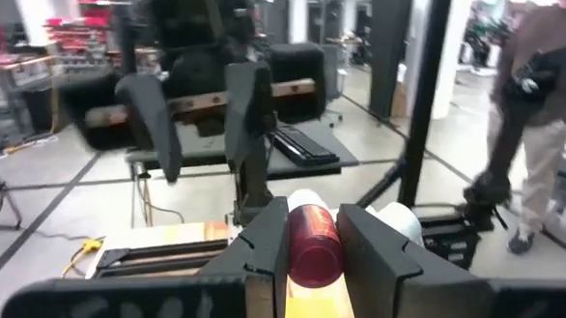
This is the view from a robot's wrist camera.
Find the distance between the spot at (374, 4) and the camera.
Around 375.1 centimetres.

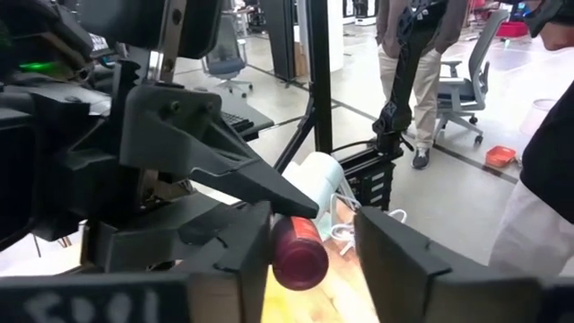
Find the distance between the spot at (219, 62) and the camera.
Around 379.6 centimetres.

